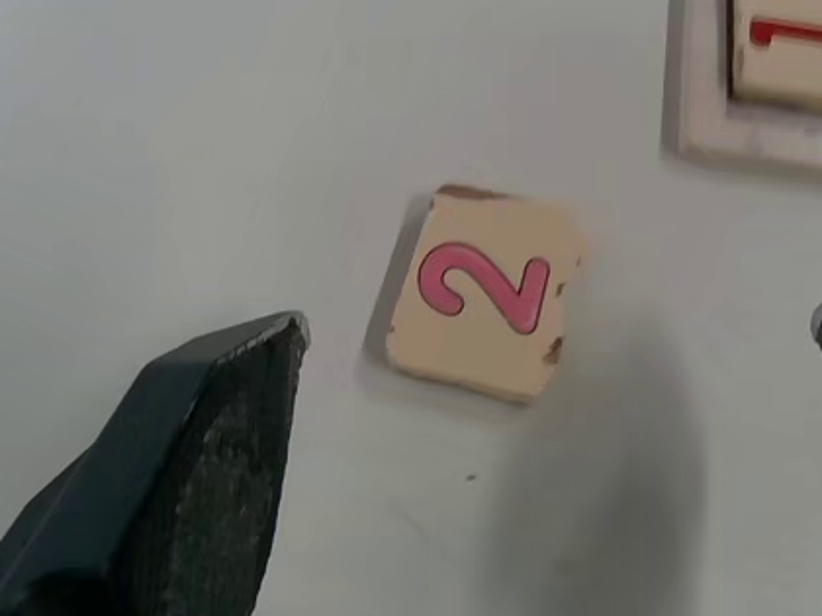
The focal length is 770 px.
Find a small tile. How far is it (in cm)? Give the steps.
Position in the image: (480, 308)
Opposite edges: (409, 270), (562, 311)
Span in the image = sqrt((562 - 409)**2 + (311 - 270)**2) = 158 px
True span ~ 2.6 cm
Depth = focal length * true span / span in the image = 770 * 2.6 / 158 = 12.7 cm
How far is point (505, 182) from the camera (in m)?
0.142
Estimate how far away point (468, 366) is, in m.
0.123
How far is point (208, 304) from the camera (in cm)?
12.8
